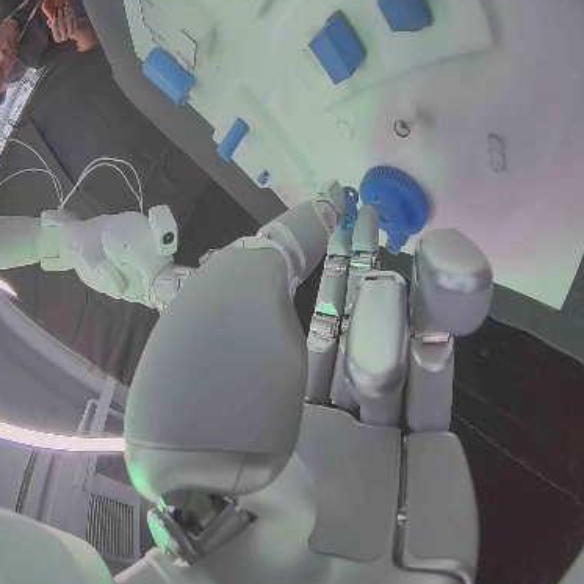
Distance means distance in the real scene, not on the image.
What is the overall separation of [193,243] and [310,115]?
1.241m

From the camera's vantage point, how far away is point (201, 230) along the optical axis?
122.3cm

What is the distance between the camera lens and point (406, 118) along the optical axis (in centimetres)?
9.6

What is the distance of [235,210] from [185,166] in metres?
0.386

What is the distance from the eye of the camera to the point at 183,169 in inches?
42.12

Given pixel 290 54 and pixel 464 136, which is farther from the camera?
pixel 290 54

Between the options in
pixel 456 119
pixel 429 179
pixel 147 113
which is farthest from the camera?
pixel 147 113

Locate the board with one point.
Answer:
[536,108]

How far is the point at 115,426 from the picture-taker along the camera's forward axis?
193.9 cm

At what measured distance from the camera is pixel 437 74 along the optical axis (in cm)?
6.4

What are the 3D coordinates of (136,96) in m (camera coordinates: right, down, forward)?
(-0.424, -0.425, 0.395)

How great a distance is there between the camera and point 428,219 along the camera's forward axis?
150 mm

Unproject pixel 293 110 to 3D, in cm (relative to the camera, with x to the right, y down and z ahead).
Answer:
(0.2, -11.8, 15.0)

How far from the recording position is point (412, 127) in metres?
0.101

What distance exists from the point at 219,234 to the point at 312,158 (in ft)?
3.984

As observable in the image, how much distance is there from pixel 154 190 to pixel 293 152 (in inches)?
45.99

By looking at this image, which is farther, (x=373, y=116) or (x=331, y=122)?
(x=331, y=122)

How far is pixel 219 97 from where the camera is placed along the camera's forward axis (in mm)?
196
